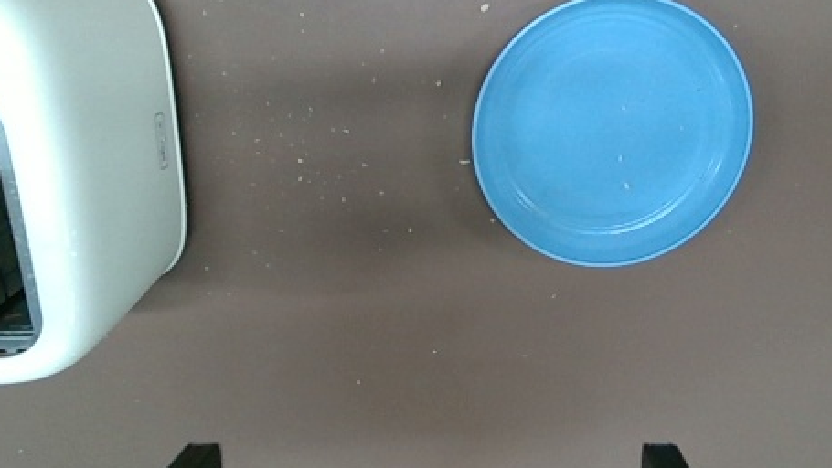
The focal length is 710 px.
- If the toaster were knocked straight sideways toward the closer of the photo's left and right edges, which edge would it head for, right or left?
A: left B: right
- A
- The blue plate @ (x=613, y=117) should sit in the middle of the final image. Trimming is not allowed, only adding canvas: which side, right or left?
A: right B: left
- A
